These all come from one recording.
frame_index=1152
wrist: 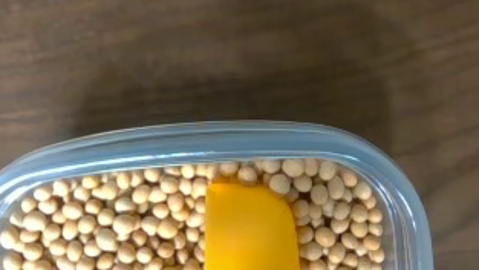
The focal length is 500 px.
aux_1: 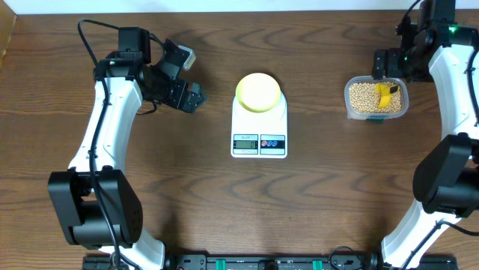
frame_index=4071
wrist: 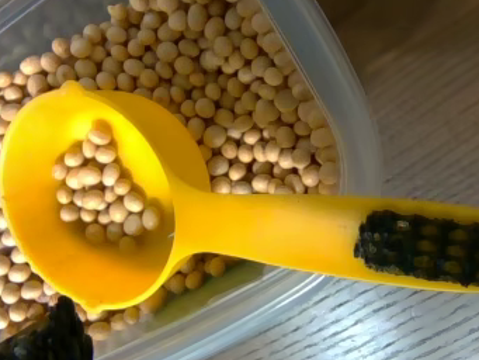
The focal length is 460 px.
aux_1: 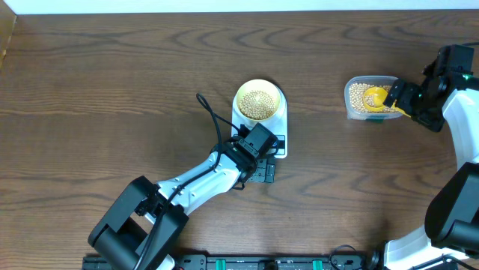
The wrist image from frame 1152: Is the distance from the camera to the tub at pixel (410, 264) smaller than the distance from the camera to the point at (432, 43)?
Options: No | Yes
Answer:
Yes
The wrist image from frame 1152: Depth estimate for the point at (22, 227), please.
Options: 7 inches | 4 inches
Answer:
7 inches
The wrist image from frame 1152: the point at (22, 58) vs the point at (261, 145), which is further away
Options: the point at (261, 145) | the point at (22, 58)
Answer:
the point at (22, 58)
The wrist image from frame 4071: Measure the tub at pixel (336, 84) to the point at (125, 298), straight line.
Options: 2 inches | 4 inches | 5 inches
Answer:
4 inches
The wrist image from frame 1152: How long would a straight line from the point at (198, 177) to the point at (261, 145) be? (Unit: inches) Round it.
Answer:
1 inch
